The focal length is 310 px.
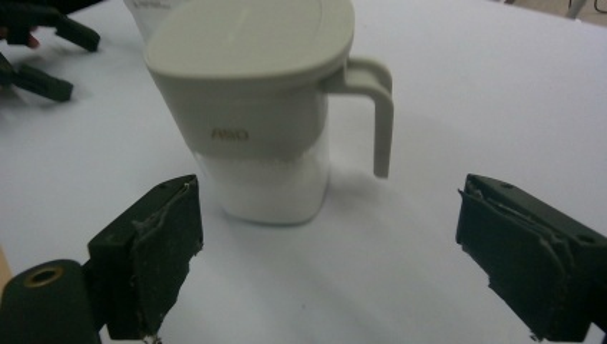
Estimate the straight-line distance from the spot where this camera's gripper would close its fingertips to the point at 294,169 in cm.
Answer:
5.1

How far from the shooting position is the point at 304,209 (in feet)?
0.647

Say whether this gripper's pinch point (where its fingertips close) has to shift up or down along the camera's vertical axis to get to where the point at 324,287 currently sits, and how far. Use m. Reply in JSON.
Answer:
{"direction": "down", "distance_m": 0.058}

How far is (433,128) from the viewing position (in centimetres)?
24.5

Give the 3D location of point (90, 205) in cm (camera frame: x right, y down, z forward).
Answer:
(-15.8, 2.5, 23.1)

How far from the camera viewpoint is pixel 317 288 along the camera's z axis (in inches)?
7.05

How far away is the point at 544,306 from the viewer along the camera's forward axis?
0.212 ft

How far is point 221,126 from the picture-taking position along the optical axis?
0.135 metres

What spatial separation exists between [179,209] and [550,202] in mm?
224

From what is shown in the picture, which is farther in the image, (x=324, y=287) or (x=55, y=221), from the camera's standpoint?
(x=55, y=221)

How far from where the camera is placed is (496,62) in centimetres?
29.1

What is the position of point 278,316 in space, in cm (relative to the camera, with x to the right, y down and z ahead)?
(-1.3, 8.0, 17.3)

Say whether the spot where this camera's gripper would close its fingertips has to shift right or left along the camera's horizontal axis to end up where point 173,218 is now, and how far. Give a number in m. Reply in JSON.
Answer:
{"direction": "left", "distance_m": 0.042}

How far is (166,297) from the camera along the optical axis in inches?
2.91

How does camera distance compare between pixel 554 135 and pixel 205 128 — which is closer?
pixel 205 128

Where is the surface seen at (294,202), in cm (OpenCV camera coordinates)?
(-0.5, 1.8, 18.8)

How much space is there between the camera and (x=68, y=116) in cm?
29.9

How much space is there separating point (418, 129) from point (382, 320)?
14.7 centimetres

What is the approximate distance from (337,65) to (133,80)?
281 mm

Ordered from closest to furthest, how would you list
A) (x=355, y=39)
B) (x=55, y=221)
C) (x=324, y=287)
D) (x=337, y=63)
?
(x=337, y=63), (x=324, y=287), (x=55, y=221), (x=355, y=39)

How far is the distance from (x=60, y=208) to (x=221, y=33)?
19.6 cm

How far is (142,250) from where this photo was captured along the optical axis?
66mm

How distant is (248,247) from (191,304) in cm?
4.6

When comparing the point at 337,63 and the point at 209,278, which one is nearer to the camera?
the point at 337,63

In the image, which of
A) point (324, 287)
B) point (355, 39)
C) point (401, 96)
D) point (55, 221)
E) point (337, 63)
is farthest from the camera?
point (355, 39)

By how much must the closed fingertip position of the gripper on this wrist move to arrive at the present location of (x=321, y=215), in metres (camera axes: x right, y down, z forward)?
(0.004, 0.020, 0.095)

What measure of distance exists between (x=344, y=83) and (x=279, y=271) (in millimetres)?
115
